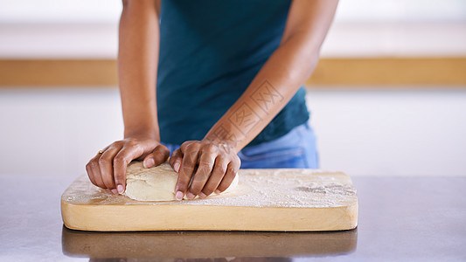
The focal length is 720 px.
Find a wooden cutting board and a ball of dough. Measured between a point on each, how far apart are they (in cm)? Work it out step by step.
Wooden cutting board: at (224, 210), depth ~ 104.1 cm
Ball of dough: at (155, 182), depth ~ 107.8 cm
Offset in the image plane ~ 11.0 cm
Depth offset = 107.8 - 104.1 = 3.7 cm
Distance = sqrt(offset in the image plane**2 + depth offset**2) = sqrt(11.0**2 + 3.7**2) = 11.6 cm
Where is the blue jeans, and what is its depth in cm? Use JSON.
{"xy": [280, 151], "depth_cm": 140.1}
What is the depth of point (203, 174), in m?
1.06
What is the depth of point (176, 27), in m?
1.50
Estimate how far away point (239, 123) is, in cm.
121.3
